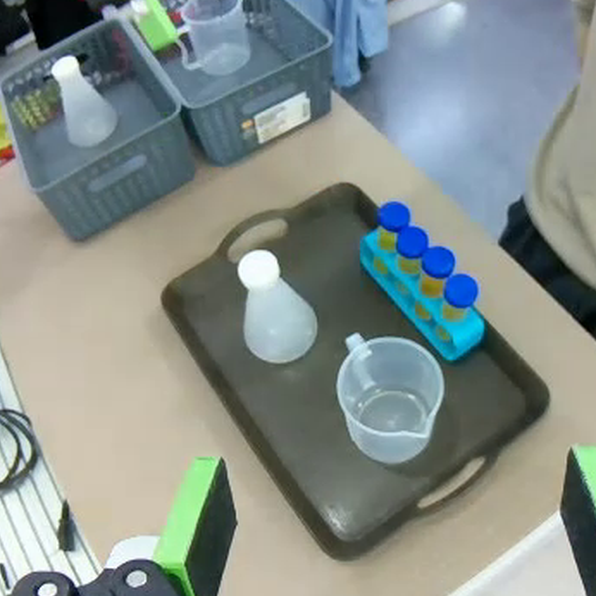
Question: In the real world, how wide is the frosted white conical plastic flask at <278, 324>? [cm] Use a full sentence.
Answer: The physical width of the frosted white conical plastic flask at <278, 324> comes out to 6.6 cm.

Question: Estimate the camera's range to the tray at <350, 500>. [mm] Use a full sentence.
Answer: The tray at <350, 500> sits 611 mm from the camera.

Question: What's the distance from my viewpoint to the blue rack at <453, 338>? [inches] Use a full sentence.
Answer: Along the camera's viewing axis, the blue rack at <453, 338> is 25.4 in out.

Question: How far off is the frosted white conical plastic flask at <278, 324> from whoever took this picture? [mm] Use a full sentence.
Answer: The distance from the camera to the frosted white conical plastic flask at <278, 324> is 643 mm.

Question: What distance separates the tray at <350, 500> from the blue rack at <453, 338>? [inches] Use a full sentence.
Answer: The estimated distance from the blue rack at <453, 338> to the tray at <350, 500> is 7.8 in.

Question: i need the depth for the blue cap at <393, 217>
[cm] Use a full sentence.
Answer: The depth of the blue cap at <393, 217> is 65.1 cm.

